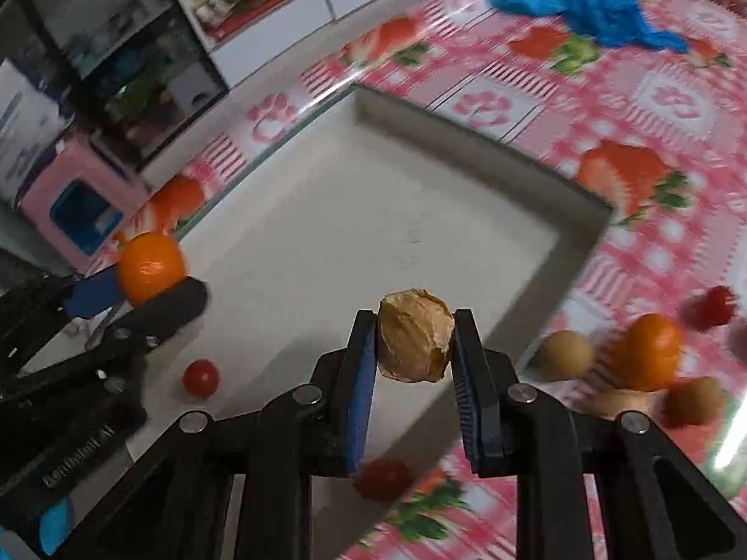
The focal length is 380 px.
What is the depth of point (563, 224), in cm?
20.9
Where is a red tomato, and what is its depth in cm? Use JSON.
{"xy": [712, 307], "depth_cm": 15.4}
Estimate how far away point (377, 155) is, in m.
0.271
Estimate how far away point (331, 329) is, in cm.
20.4
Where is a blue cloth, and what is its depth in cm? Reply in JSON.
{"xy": [580, 4], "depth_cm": 33.6}
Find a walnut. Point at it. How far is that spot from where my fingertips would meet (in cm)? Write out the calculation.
Where the fingertips would meet: at (414, 332), depth ≈ 12.9 cm
Walnut: at (414, 344), depth ≈ 10.0 cm
Ahead = object depth - fingertip depth = 10.0 - 12.9 = -2.9 cm
Right of the fingertips ≈ 0.0 cm
Down from the fingertips ≈ -0.5 cm
Total distance = sqrt(ahead^2 + right^2 + down^2) = sqrt((-2.9)^2 + 0.0^2 + (-0.5)^2) = 2.9 cm
